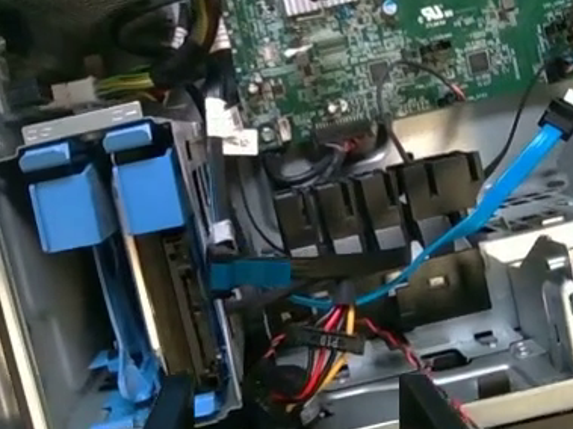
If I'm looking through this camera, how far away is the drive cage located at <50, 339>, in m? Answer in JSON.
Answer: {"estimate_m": 0.237}
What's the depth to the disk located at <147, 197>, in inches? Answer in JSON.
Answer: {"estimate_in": 8.5}
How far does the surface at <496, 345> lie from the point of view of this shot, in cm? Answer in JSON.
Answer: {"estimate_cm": 28.1}
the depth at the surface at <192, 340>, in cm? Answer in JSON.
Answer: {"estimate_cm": 22.9}
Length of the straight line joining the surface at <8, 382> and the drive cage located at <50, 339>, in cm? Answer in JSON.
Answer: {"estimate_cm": 18.5}
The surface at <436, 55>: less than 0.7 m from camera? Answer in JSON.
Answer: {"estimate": true}
